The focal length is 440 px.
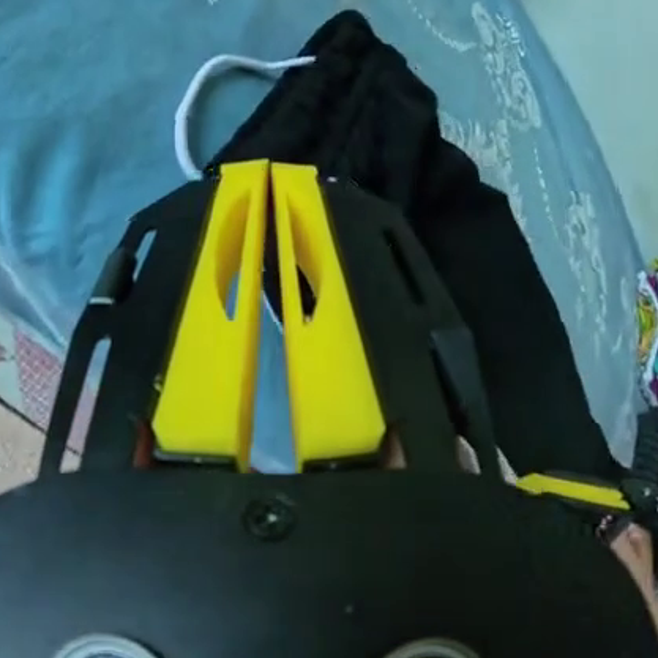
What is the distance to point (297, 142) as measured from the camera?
0.852 ft

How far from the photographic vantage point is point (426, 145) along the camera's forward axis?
331mm

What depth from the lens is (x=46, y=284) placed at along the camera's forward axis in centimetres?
24.5

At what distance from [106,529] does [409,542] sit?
0.04 m

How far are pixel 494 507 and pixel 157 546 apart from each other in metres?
0.04

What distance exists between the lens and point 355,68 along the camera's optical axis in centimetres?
29.5

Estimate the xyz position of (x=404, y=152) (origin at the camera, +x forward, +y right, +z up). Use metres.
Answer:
(0.307, 0.059, 0.127)

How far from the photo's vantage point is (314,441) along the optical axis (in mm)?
72

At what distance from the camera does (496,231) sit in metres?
0.45

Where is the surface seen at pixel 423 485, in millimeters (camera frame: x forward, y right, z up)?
(62, 13, -22)

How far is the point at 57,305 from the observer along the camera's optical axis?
252mm

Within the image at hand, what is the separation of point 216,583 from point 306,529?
13 millimetres

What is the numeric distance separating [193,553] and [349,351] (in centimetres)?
4.2

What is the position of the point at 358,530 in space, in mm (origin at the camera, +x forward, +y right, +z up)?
(58, 4, -27)

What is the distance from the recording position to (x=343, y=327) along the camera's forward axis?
83 mm

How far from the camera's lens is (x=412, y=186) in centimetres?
31.7
